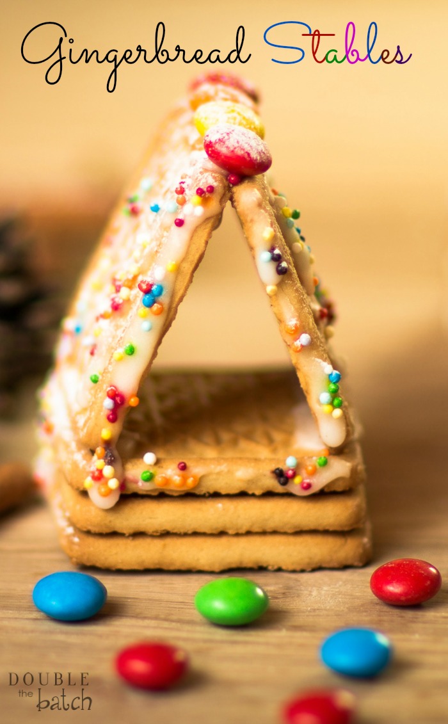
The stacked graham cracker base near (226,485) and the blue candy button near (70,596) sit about 0.041 meters from each other.
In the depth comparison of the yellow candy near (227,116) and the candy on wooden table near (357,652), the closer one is the candy on wooden table.
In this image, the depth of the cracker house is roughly 0.300 meters.
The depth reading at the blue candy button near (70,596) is 0.258 meters.
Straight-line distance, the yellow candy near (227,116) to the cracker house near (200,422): 0.070 meters.
